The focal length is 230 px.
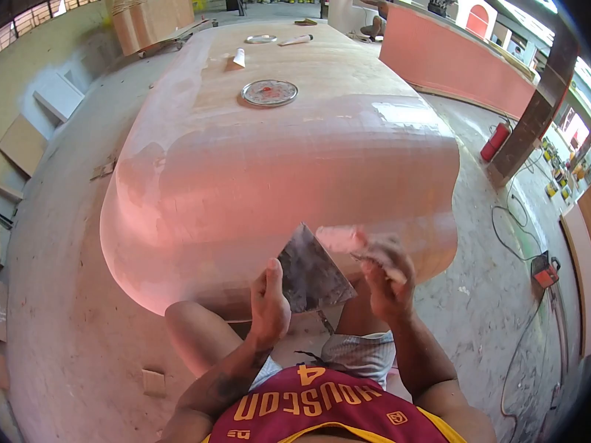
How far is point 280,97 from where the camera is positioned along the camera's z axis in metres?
0.527

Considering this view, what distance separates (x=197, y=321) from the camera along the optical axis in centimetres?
39.5

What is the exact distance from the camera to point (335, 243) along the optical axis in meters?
0.249

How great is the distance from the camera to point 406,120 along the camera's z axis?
52.8 cm

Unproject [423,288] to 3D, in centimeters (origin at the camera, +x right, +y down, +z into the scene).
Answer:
(59.9, 31.3, 90.4)

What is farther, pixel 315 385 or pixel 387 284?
pixel 315 385

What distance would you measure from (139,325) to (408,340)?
0.976m

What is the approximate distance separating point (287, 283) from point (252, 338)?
0.101 meters

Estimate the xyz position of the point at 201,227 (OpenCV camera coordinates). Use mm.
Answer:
(-214, 13, 486)

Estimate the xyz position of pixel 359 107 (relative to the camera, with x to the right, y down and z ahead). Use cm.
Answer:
(17.6, -30.4, 53.6)

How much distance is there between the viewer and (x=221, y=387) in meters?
0.272

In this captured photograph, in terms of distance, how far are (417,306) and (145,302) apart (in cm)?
104.2

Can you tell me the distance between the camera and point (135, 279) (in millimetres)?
474

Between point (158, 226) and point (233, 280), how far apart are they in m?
0.221

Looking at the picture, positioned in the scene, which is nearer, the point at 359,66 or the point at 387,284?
the point at 387,284

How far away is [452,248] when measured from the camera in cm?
59.7

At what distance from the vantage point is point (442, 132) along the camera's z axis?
1.731ft

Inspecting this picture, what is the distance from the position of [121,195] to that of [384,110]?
72.8 cm

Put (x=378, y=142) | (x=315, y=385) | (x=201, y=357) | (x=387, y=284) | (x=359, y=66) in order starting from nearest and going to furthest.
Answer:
1. (x=387, y=284)
2. (x=315, y=385)
3. (x=201, y=357)
4. (x=378, y=142)
5. (x=359, y=66)

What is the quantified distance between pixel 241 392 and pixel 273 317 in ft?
0.504

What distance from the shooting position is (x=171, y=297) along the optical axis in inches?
18.59

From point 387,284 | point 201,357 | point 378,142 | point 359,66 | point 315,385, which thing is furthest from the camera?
point 359,66

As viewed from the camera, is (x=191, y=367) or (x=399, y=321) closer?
(x=399, y=321)
